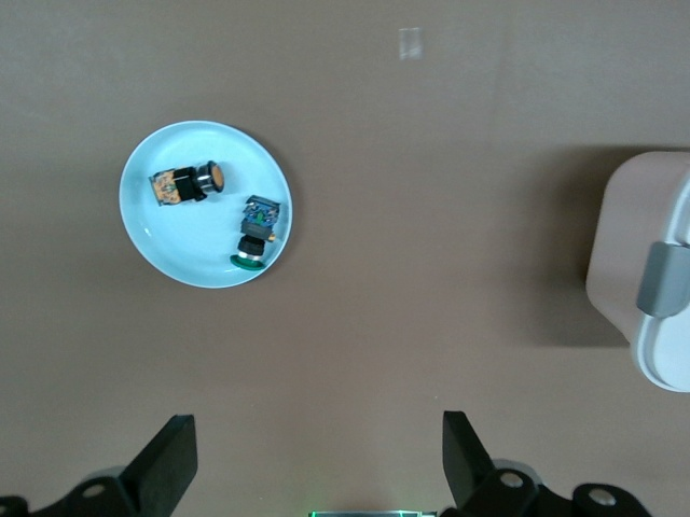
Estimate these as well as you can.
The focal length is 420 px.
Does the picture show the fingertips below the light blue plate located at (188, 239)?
Yes.
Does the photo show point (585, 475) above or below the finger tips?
In the photo, point (585, 475) is below the finger tips.
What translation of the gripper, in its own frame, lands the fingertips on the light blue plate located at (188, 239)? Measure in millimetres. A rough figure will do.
Shift 176 mm to the left, 61 mm up and 324 mm forward.
